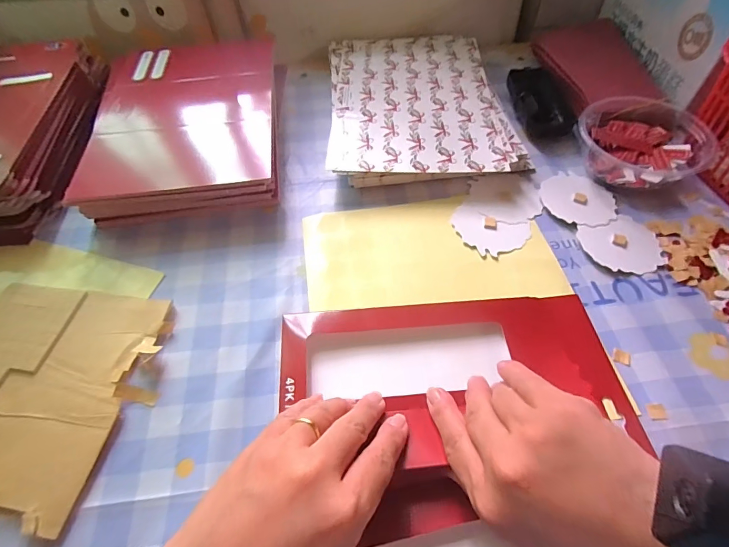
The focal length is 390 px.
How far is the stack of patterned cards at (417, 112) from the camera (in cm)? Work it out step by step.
Endpoints: (326, 166), (534, 166)
Real span: about 24.2 cm
Apparent span = 534 - 326 = 208 px
Distance = focal length * real span / apparent span = 390 * 24.2 / 208 = 45.4 cm
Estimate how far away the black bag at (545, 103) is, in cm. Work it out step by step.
Endpoints: (518, 69), (557, 137)
Real span: about 9.1 cm
Apparent span = sqrt((557 - 518)^2 + (137 - 69)^2) = 78 px
Distance = focal length * real span / apparent span = 390 * 9.1 / 78 = 45.5 cm
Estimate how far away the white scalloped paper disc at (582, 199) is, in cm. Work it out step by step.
Endpoints: (538, 193), (615, 204)
Real span: about 7.5 cm
Apparent span = sqrt((615 - 538)^2 + (204 - 193)^2) = 78 px
Distance = focal length * real span / apparent span = 390 * 7.5 / 78 = 37.5 cm
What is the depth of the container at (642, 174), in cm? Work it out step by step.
Endpoints: (580, 142), (718, 142)
Real span: about 13.7 cm
Apparent span = 718 - 580 = 138 px
Distance = focal length * real span / apparent span = 390 * 13.7 / 138 = 38.7 cm
